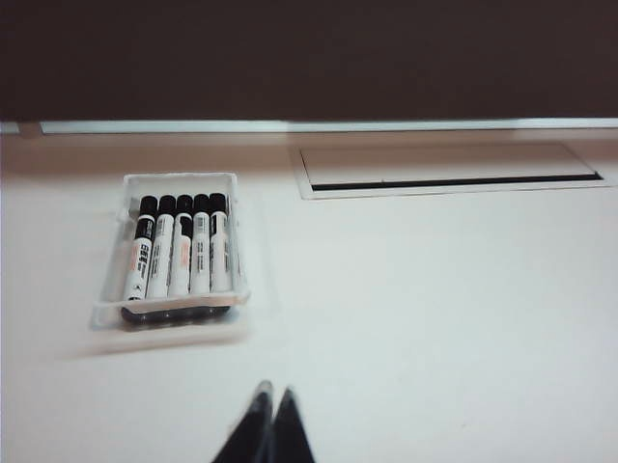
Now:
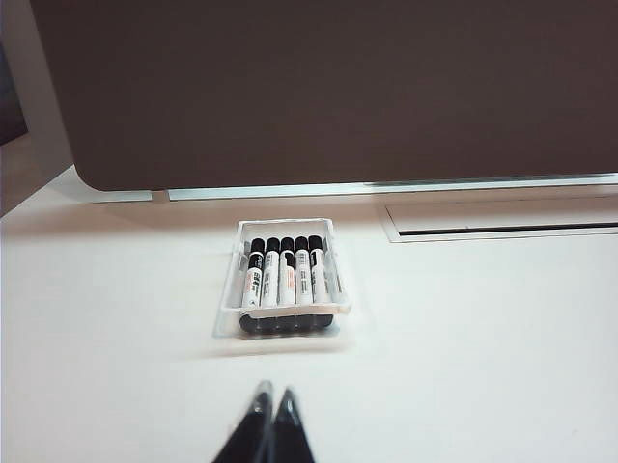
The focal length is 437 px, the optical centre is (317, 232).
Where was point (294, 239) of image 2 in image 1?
[192, 197]
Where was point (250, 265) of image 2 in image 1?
[137, 234]
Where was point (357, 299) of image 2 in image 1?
[261, 274]
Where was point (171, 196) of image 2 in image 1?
[44, 129]
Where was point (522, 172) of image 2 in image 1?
[444, 115]
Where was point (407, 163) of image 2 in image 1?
[325, 101]
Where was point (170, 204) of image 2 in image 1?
[43, 141]
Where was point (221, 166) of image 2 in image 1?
[104, 96]
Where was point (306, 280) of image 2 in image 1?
[203, 254]
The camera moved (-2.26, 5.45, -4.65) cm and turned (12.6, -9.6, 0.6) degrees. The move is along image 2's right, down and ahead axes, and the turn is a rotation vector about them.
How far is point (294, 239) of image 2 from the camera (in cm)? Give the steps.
Match in image 1: (192, 197)
Lens distortion: small
Corrected for the turn = (192, 197) rotated by (-12.6, 9.6, -0.6) degrees = (268, 294)
Disparity in y = 294 - 239 = 55 px
Pixels from centre = 294 - 232 = 62 px
Depth = (focal length * move down - pixels from centre * move ahead) / disparity = (437 * 5.45 - 62 * (-4.65)) / 55 = (2381.65 - (-288.3)) / 55 = 2669.95 / 55 = 48.5 cm
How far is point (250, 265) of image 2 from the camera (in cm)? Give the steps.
Match in image 1: (137, 234)
Lens distortion: small
Corrected for the turn = (137, 234) rotated by (-12.6, 9.6, -0.6) degrees = (215, 331)
Disparity in y = 331 - 265 = 66 px
Pixels from centre = 331 - 232 = 99 px
Depth = (focal length * move down - pixels from centre * move ahead) / disparity = (437 * 5.45 - 99 * (-4.65)) / 66 = (2381.65 - (-460.35)) / 66 = 2842 / 66 = 43.1 cm
